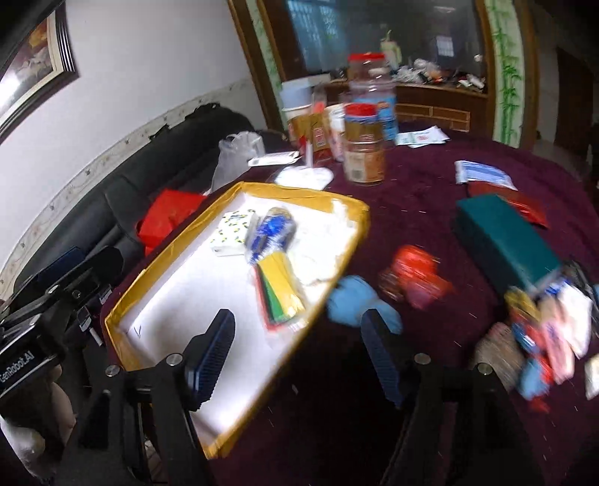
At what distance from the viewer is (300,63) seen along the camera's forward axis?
46.66 inches

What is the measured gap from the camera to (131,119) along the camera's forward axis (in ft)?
3.013

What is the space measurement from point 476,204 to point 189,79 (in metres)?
1.682

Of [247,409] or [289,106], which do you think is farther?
[289,106]

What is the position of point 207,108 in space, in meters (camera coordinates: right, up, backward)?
(-0.591, 0.931, -1.202)

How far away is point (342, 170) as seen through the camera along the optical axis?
427mm

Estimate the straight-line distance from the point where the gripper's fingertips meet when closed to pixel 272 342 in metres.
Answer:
0.104

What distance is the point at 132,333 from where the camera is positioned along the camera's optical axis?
24.6 cm

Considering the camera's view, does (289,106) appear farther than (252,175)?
No

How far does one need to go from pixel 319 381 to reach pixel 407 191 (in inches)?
12.30

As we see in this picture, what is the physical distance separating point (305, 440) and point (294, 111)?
0.534m

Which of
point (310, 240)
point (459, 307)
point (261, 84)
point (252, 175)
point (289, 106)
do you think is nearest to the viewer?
point (459, 307)

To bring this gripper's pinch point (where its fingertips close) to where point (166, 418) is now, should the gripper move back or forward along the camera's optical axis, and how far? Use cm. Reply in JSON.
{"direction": "back", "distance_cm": 8.5}

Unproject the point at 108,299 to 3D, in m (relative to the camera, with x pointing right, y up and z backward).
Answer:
(-0.366, -0.092, -0.323)

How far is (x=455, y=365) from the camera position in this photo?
15.6 cm

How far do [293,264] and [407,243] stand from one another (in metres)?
0.145

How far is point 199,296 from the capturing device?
0.902 ft

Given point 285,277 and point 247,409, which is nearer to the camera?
point 247,409

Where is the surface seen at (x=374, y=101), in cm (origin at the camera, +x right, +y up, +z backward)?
(15.7, 31.2, -38.6)

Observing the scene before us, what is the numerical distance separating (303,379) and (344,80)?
143.2 cm

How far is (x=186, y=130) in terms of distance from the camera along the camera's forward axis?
1093mm

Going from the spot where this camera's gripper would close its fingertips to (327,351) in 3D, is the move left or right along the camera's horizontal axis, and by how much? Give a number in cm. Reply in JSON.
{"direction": "right", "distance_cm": 2.6}

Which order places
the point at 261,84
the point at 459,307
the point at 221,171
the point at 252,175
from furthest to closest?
the point at 261,84, the point at 221,171, the point at 252,175, the point at 459,307

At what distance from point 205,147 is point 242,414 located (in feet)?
4.451

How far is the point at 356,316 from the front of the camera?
0.195 meters

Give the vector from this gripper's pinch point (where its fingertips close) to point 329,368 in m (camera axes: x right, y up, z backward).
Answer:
(0.027, -0.070, -0.060)

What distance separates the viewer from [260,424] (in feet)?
0.528
